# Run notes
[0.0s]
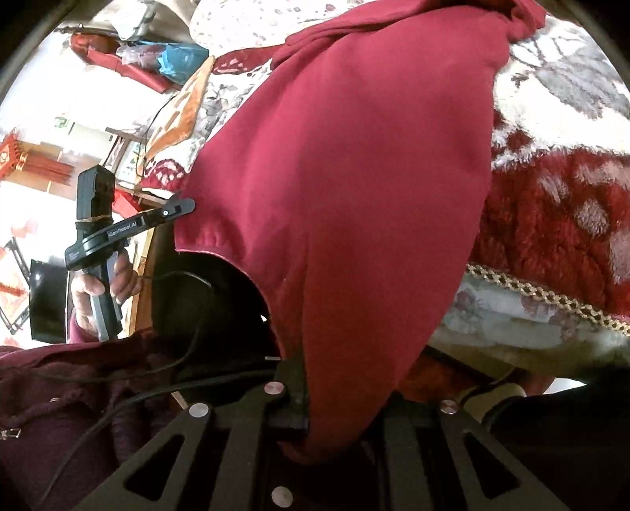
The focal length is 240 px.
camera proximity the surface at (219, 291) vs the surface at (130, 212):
the surface at (219, 291)
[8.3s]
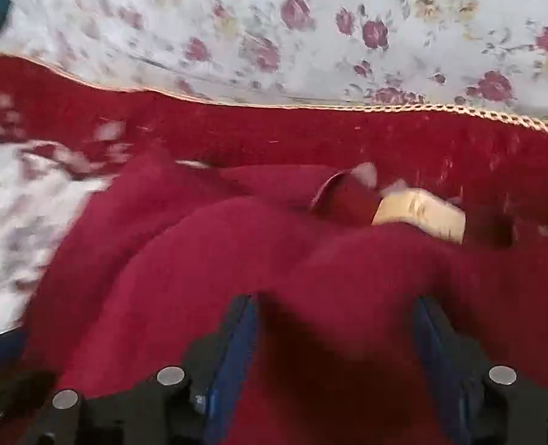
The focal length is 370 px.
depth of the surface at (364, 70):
25.4 centimeters
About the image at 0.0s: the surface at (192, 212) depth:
26.0 centimeters
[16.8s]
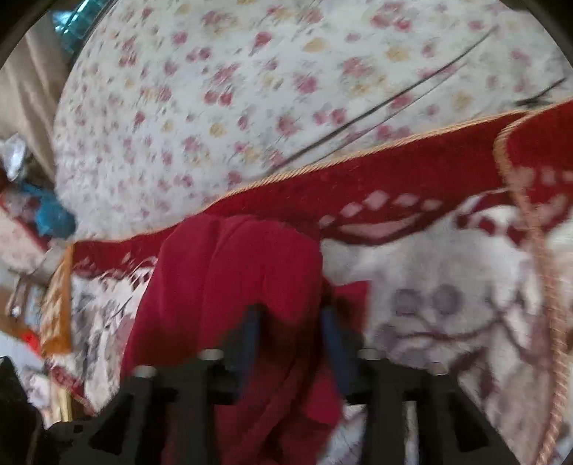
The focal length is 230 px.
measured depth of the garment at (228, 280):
14.1 centimeters
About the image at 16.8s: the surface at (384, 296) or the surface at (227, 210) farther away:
the surface at (227, 210)
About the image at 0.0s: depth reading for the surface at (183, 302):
28.9 centimeters
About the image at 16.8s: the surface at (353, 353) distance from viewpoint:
7.3 centimeters
